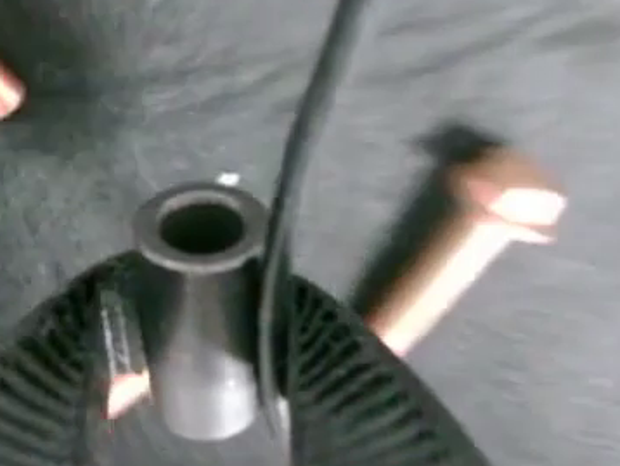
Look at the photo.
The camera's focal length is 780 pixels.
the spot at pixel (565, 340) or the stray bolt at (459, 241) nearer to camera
The stray bolt at (459, 241).
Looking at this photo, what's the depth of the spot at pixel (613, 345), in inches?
8.0 in.
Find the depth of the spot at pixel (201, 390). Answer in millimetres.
122 mm.
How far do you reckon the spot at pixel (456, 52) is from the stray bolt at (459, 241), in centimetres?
4.0 cm.
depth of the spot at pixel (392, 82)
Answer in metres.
0.157 m.
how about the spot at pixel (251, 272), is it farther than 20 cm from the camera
No.
